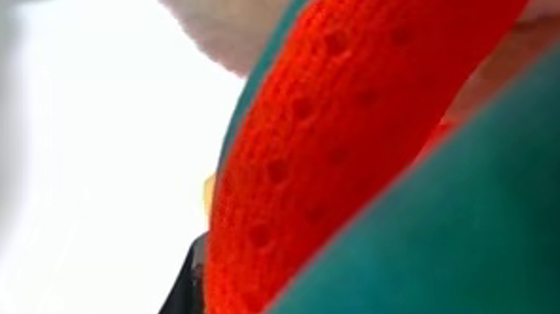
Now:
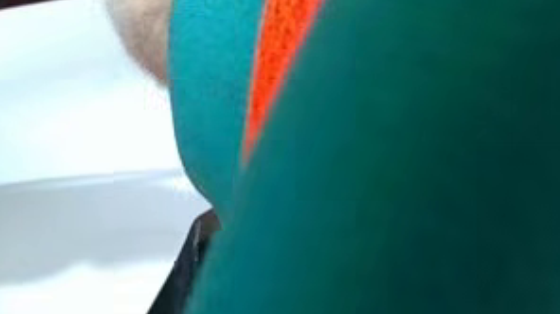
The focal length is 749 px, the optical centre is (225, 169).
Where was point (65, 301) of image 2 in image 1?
[150, 50]
